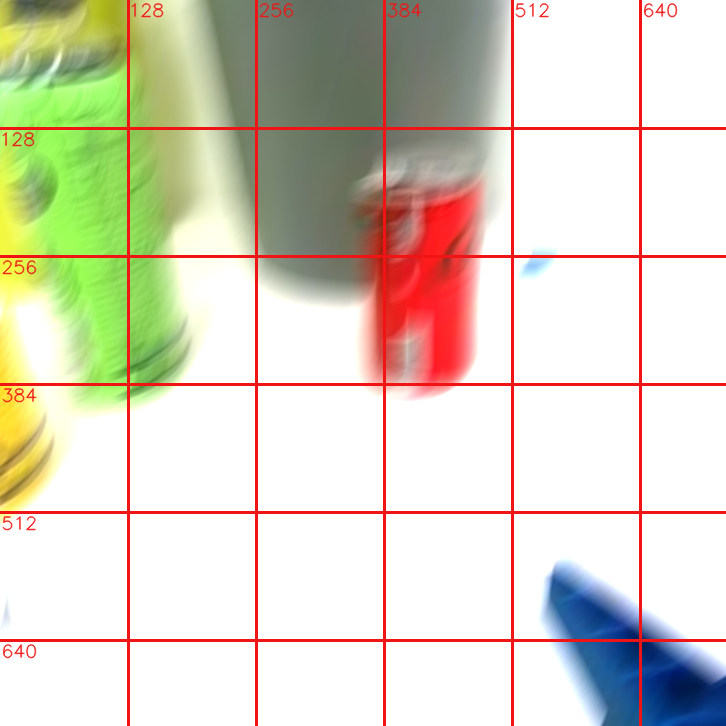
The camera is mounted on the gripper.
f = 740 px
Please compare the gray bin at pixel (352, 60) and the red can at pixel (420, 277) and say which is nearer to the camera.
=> The red can
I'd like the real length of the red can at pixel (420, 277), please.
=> 11.2 cm
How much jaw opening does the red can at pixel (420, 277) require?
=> 4.9 cm
